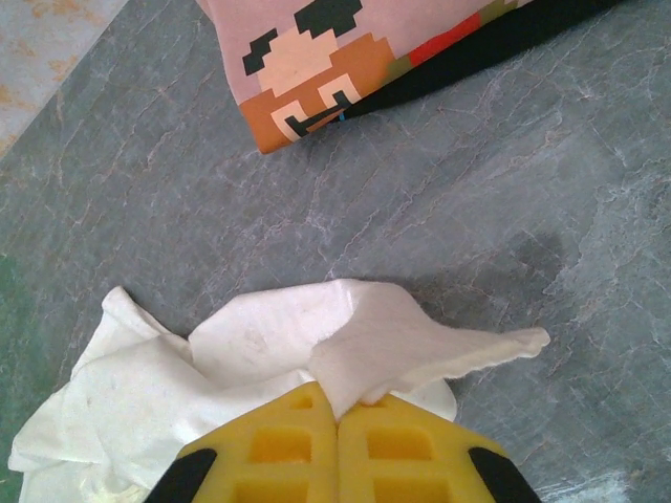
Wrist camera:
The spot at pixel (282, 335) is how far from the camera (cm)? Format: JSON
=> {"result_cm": 30.4}
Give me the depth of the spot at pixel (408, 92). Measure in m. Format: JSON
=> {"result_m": 0.272}
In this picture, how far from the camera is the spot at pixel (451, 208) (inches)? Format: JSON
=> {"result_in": 10.3}
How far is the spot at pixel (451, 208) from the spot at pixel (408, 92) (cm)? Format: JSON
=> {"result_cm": 8.2}
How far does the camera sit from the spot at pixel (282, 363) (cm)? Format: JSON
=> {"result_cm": 30.4}
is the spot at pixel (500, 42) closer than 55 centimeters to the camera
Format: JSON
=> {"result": true}
